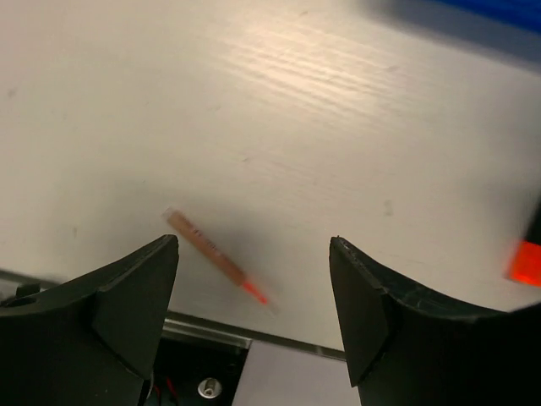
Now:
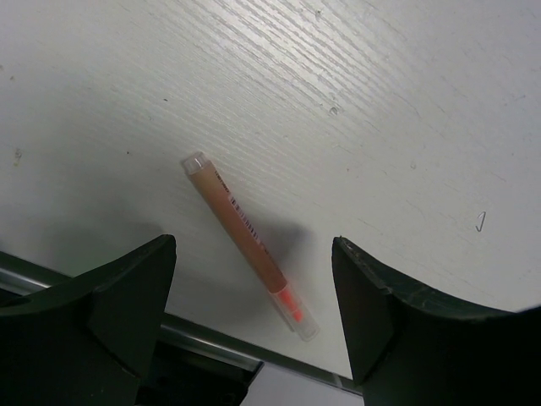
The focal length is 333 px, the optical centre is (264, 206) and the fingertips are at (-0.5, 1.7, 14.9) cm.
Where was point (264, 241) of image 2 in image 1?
[223, 251]
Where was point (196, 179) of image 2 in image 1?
[170, 222]
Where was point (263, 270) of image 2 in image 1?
[226, 270]
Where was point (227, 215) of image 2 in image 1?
[194, 240]
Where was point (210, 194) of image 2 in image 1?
[181, 230]
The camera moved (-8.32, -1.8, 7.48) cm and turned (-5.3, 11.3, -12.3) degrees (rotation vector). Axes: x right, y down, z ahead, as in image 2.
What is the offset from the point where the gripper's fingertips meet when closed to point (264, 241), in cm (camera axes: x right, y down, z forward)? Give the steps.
In image 1: (223, 251)
Lens distortion: small
Without the rotation = (223, 251) rotated by (5.3, -11.3, 12.3) degrees = (149, 204)
Shift in x = 149 - 264 = -115 px
Pixels from centre = 149 - 264 = -115 px
Depth = (focal length * move right - pixels from centre * move ahead) / shift = (333 * (-8.32) - (-115) * 7.48) / (-115) = (-2770.56 - (-860.2)) / (-115) = -1910.36 / (-115) = 16.6 cm
Right of the camera = (x - centre x) * depth / focal length = (264 - 264) * 16.6 / 333 = 0.0 cm
Down from the camera = (y - centre y) * depth / focal length = (241 - 206) * 16.6 / 333 = 1.7 cm
From the fingertips = (right, down, depth) - fingertips = (0.0, 1.7, 16.6) - (-0.5, 1.7, 14.9) = (0.5, 0.0, 1.7) cm
Between the fingers? maybe
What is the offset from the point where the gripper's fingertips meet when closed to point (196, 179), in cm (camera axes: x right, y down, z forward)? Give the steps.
In image 1: (170, 222)
Lens distortion: small
Without the rotation = (170, 222) rotated by (5.3, -11.3, 12.3) degrees = (96, 162)
Shift in x = 96 - 196 = -100 px
Pixels from centre = 96 - 264 = -168 px
Depth = (focal length * move right - pixels from centre * move ahead) / shift = (333 * (-8.32) - (-168) * 7.48) / (-100) = (-2770.56 - (-1256.64)) / (-100) = -1513.92 / (-100) = 15.1 cm
Right of the camera = (x - centre x) * depth / focal length = (196 - 264) * 15.1 / 333 = -3.1 cm
Down from the camera = (y - centre y) * depth / focal length = (179 - 206) * 15.1 / 333 = -1.2 cm
From the fingertips = (right, down, depth) - fingertips = (-3.1, -1.2, 15.1) - (-0.5, 1.7, 14.9) = (-2.6, -2.9, 0.2) cm
Between the fingers? no
